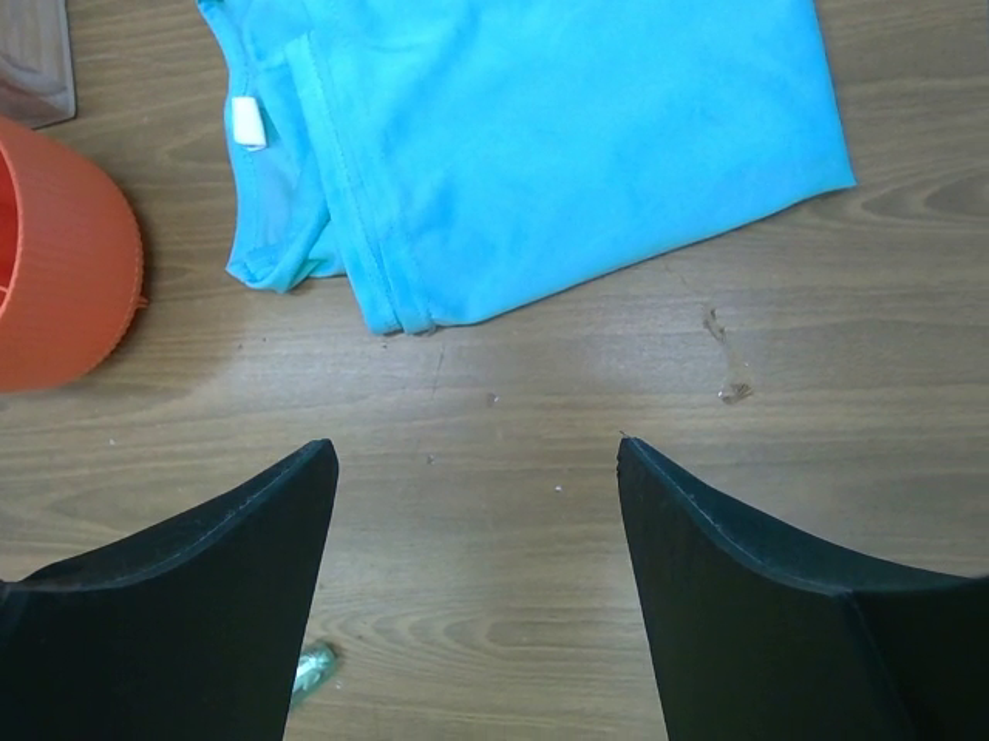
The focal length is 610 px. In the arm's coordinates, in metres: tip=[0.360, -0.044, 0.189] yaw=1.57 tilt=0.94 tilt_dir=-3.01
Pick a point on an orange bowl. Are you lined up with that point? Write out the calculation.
Orange bowl: at (70, 238)
Spot straight below the gripper: (549, 428)
Gap right in the picture ≈ -0.217 m
Gap up in the picture ≈ 0.093 m
Picture right, in the arm's axes = (cos(yaw), sin(yaw)) = (cos(1.57), sin(1.57)) = (0.001, 1.000)
Picture up, in the arm's axes = (-sin(yaw), cos(yaw)) = (-1.000, 0.001)
Move = gap right * picture right + gap up * picture up = -0.217 * (0.001, 1.000) + 0.093 * (-1.000, 0.001) = (-0.093, -0.217) m
New position = tip + move = (0.360, -0.044) + (-0.093, -0.217) = (0.267, -0.261) m
Distance to move = sqrt((-0.093)^2 + (-0.217)^2) = 0.236 m
Lined up (within 0.02 m)? 0.236 >= 0.02, so no
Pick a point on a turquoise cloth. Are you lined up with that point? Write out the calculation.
Turquoise cloth: at (475, 158)
Spot straight below the gripper: (549, 428)
Gap right in the picture ≈ -0.034 m
Gap up in the picture ≈ 0.140 m
Picture right, in the arm's axes = (cos(yaw), sin(yaw)) = (cos(1.57), sin(1.57)) = (0.001, 1.000)
Picture up, in the arm's axes = (-sin(yaw), cos(yaw)) = (-1.000, 0.001)
Move = gap right * picture right + gap up * picture up = -0.034 * (0.001, 1.000) + 0.140 * (-1.000, 0.001) = (-0.140, -0.034) m
New position = tip + move = (0.360, -0.044) + (-0.140, -0.034) = (0.220, -0.078) m
Distance to move = sqrt((-0.140)^2 + (-0.034)^2) = 0.144 m
Lined up (within 0.02 m)? 0.144 >= 0.02, so no
